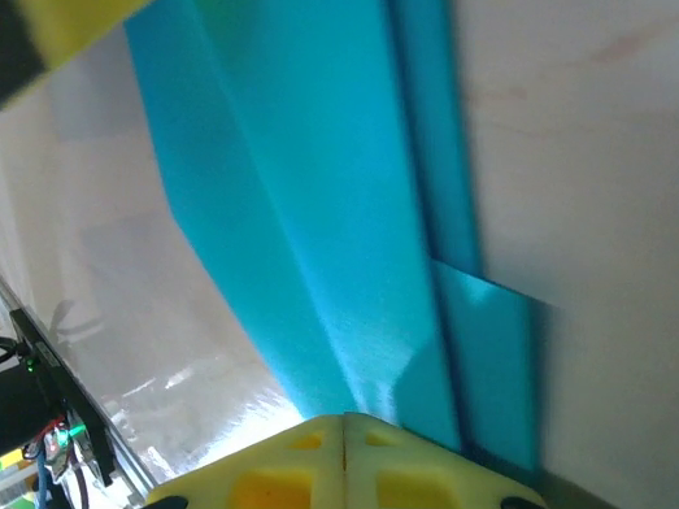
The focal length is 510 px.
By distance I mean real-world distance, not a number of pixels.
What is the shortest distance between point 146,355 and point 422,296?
0.164 meters

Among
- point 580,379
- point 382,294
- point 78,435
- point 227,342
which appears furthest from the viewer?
point 78,435

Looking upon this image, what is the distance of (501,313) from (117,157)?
5.28 inches

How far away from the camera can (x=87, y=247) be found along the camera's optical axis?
221 mm

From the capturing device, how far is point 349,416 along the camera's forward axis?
0.289 ft

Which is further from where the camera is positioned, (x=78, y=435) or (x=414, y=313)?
(x=78, y=435)

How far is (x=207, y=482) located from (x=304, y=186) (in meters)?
0.050

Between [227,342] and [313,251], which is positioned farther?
[227,342]

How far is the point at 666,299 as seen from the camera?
54mm

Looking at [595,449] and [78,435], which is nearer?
[595,449]

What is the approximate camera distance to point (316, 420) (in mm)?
86

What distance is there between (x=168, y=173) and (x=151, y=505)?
92mm

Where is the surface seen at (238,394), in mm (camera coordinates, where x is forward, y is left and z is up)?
(150, 30, -41)

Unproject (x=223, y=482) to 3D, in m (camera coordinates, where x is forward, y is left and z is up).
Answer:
(0.067, 0.015, -0.030)

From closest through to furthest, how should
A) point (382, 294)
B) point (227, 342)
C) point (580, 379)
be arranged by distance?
point (580, 379)
point (382, 294)
point (227, 342)

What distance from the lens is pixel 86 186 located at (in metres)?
0.194

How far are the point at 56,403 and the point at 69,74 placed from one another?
31.6 centimetres

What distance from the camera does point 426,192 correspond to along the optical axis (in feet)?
0.239

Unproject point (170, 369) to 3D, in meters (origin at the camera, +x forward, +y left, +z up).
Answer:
(0.191, 0.063, -0.043)

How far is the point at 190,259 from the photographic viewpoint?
0.470ft

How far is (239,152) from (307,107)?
0.026 m

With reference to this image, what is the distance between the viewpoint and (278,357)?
0.403ft

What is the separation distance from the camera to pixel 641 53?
48 millimetres
